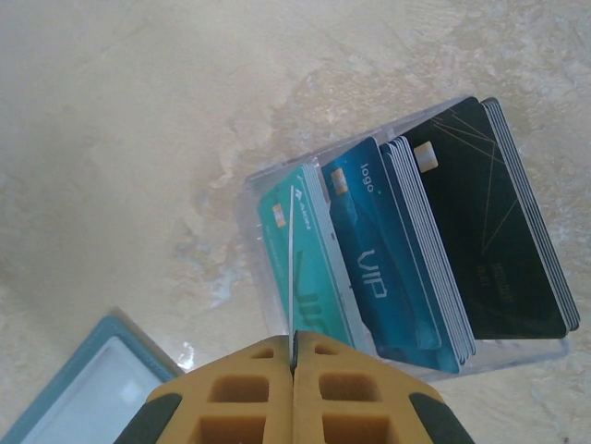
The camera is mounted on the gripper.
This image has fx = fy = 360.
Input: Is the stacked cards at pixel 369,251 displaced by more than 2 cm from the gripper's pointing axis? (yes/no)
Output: Yes.
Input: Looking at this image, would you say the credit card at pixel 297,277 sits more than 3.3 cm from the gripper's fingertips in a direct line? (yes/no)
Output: Yes.
